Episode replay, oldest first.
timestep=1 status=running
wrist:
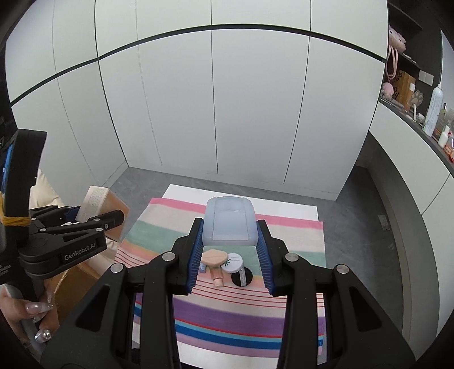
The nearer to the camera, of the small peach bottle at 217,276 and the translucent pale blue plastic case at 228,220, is the translucent pale blue plastic case.
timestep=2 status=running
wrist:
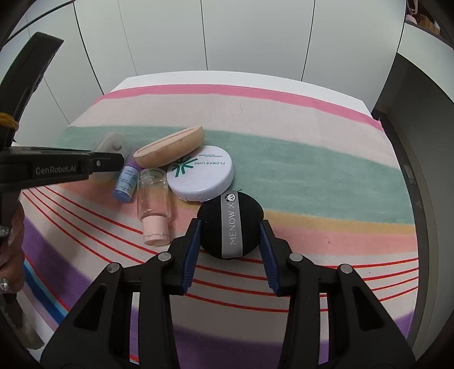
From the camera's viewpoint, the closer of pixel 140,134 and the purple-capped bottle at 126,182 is the purple-capped bottle at 126,182.
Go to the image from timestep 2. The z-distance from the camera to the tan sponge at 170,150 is 5.2 in.
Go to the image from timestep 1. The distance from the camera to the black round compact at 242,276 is 14.9 in.
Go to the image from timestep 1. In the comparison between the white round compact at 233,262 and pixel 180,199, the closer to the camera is the white round compact at 233,262.
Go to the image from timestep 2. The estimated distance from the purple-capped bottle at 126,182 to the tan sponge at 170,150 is 2.1 in.
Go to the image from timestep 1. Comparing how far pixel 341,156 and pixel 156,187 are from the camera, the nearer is pixel 341,156.
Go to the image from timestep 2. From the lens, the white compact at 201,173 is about 5.3 in away.
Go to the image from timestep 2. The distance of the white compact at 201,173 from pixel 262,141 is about 3.3 in.
